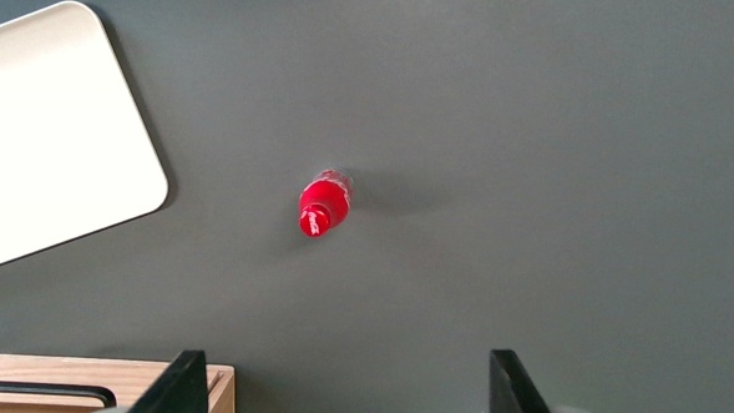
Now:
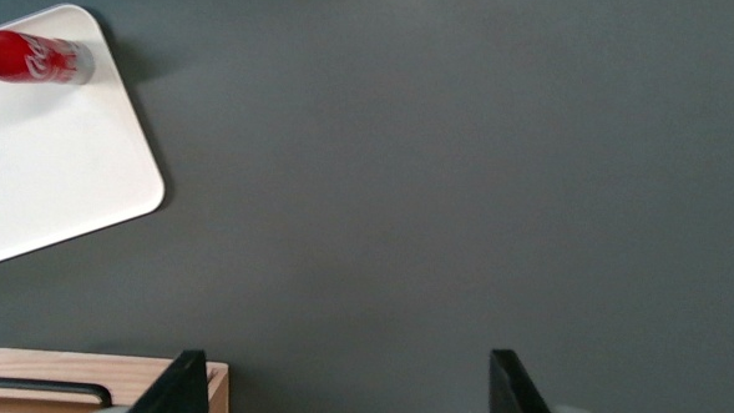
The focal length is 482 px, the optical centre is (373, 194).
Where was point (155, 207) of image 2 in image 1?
[158, 206]
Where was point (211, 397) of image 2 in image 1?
[215, 399]
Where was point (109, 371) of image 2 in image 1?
[112, 375]
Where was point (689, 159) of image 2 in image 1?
[701, 147]
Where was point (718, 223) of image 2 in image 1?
[732, 213]
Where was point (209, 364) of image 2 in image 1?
[215, 367]
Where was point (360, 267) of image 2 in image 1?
[368, 264]
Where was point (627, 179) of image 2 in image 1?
[638, 168]
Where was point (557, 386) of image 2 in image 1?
[571, 382]
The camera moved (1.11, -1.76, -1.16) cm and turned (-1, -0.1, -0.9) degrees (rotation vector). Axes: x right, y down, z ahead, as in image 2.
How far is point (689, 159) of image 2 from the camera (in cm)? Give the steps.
In image 1: (701, 147)
Lens distortion: small
Without the rotation = (701, 147) rotated by (1, 0.1, 0.9) degrees = (704, 144)
Parallax in x = 704 - 689 = 15 px
Pixels from centre = 704 - 373 = 331 px
Depth = (focal length * move right - pixels from centre * move ahead) / parallax = (482 * 1.11 - 331 * (-1.16)) / 15 = (535.02 - (-383.96)) / 15 = 918.98 / 15 = 61.3 cm
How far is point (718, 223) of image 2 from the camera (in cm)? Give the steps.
In image 1: (732, 213)
Lens distortion: small
Without the rotation = (732, 213) rotated by (1, 0.1, 0.9) degrees = (733, 210)
Parallax in x = 733 - 718 = 15 px
Pixels from centre = 733 - 373 = 360 px
Depth = (focal length * move right - pixels from centre * move ahead) / parallax = (482 * 1.11 - 360 * (-1.16)) / 15 = (535.02 - (-417.6)) / 15 = 952.62 / 15 = 63.5 cm
